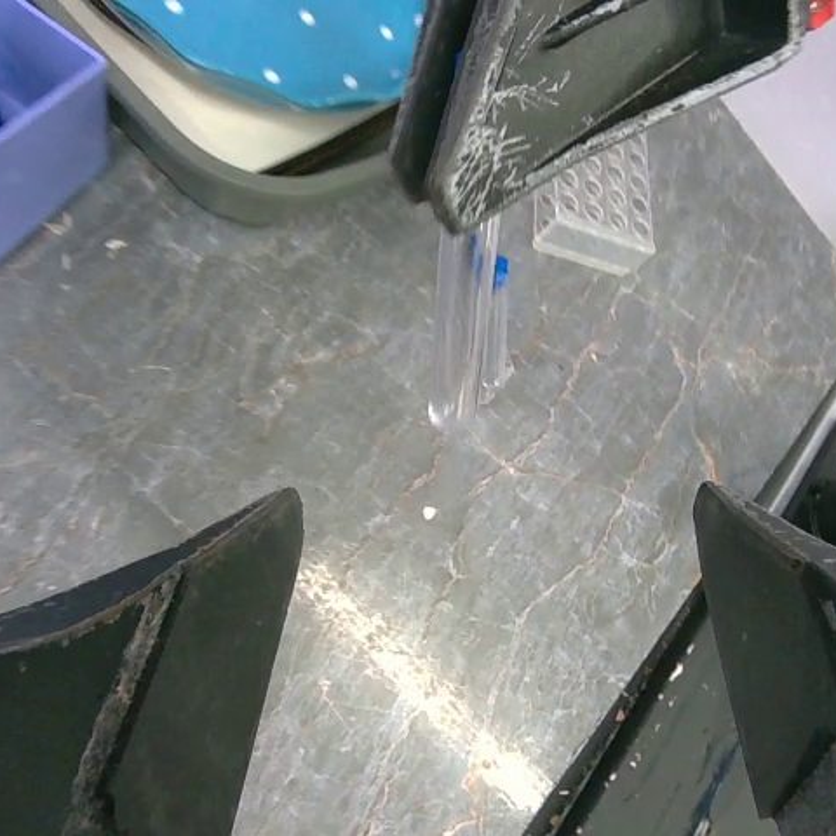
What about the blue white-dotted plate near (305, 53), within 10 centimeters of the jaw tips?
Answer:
no
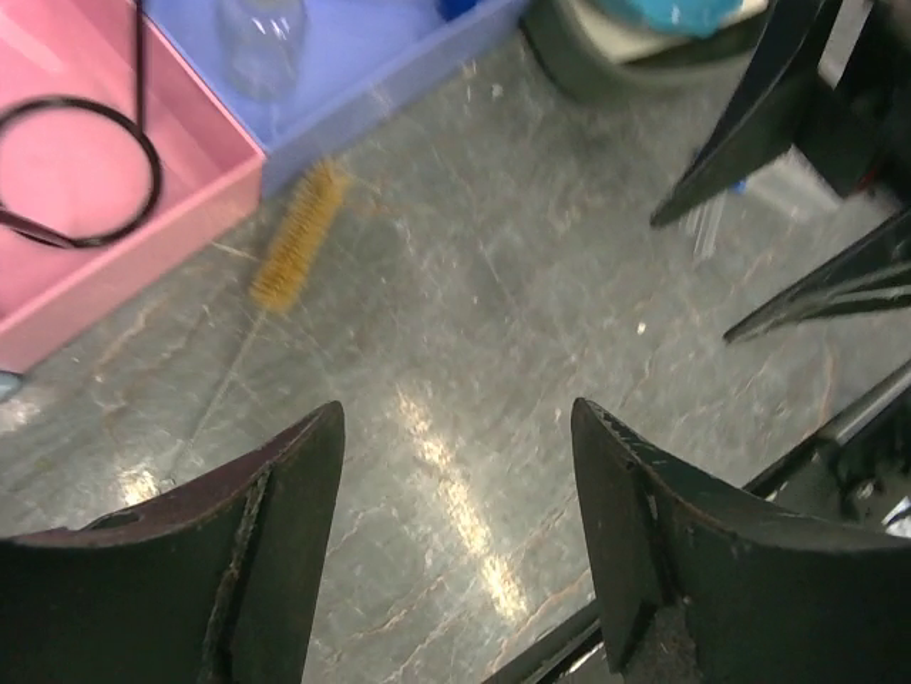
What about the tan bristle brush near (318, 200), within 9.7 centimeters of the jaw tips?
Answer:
no
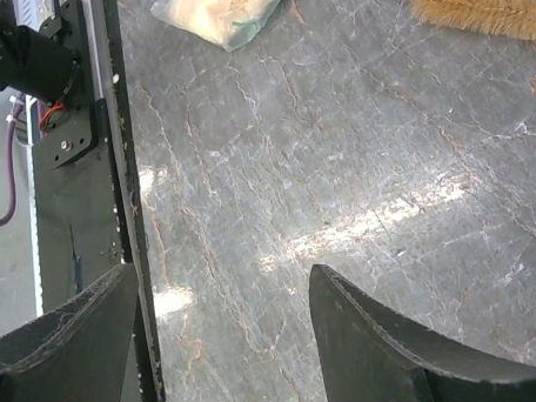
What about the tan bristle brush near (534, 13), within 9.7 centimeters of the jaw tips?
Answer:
no
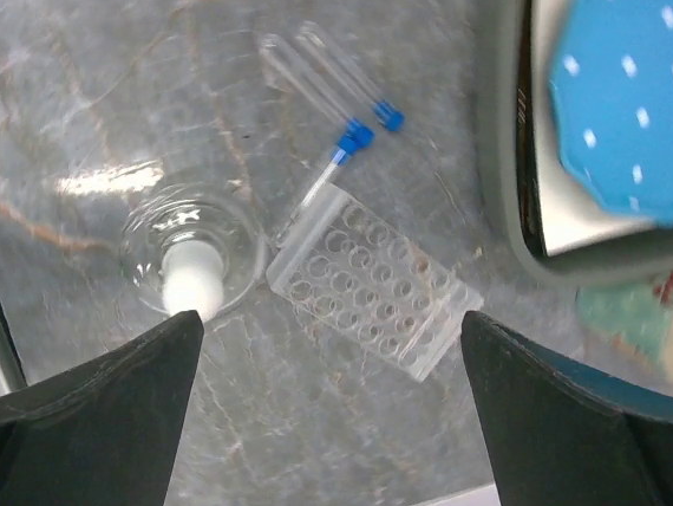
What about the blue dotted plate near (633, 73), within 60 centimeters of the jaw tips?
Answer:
yes
